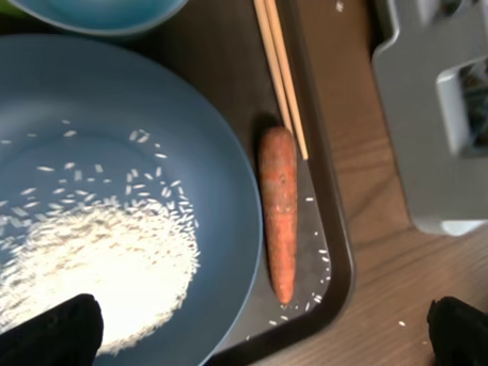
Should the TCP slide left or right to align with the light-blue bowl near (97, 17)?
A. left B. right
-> A. left
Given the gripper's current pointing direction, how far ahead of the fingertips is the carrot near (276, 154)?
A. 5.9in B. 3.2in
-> A. 5.9in
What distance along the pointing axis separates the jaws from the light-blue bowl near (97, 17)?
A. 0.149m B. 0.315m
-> A. 0.149m
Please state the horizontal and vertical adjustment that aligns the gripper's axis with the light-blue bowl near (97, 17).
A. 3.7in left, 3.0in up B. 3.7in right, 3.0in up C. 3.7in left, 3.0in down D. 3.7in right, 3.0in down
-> A. 3.7in left, 3.0in up
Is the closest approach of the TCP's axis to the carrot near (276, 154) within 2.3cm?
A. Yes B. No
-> A. Yes
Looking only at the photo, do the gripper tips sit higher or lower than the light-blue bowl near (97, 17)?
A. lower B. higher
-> A. lower
